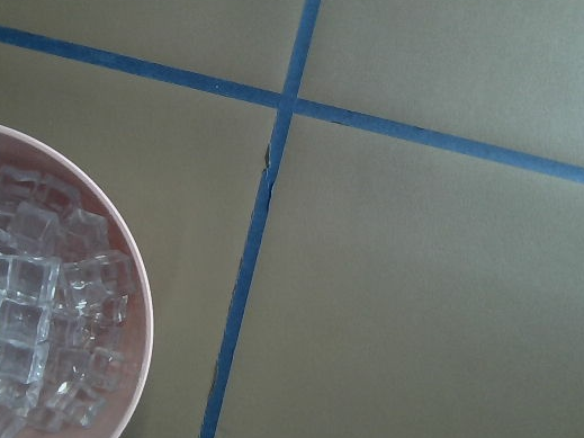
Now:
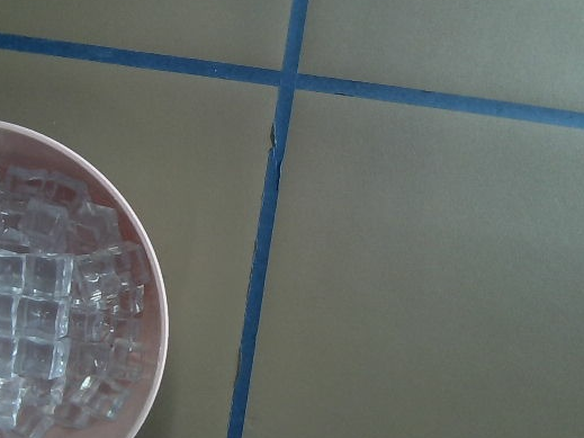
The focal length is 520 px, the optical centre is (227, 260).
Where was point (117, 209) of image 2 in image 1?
[108, 219]
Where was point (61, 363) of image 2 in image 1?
[39, 366]
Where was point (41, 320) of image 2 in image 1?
[22, 323]
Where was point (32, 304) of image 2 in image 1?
[14, 307]
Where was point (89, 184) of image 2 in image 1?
[82, 191]
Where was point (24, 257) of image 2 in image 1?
[10, 259]
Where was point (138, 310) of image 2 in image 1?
[121, 319]
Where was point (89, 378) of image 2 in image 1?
[66, 384]
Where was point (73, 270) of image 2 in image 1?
[59, 276]
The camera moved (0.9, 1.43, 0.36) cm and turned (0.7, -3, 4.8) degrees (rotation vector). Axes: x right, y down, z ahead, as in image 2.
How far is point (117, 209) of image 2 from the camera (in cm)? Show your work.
Match in image 1: (108, 219)
Lens distortion: small
Corrected for the turn = (108, 219) rotated by (-0.7, 3, -4.8) degrees = (134, 235)
Parallax in y = 235 - 209 = 26 px
Pixels from centre = 235 - 260 = -25 px
Depth = (focal length × move down - pixels from centre × move ahead) / parallax = (520 × 1.43 - (-25) × 0.36) / 26 = (743.6 - (-9)) / 26 = 752.6 / 26 = 28.9 cm
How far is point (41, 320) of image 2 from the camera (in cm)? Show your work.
Match in image 1: (22, 323)
Lens distortion: small
Corrected for the turn = (22, 323) rotated by (-0.7, 3, -4.8) degrees = (59, 344)
Parallax in y = 344 - 320 = 24 px
Pixels from centre = 344 - 260 = 84 px
Depth = (focal length × move down - pixels from centre × move ahead) / parallax = (520 × 1.43 - 84 × 0.36) / 24 = (743.6 - 30.24) / 24 = 713.36 / 24 = 29.7 cm
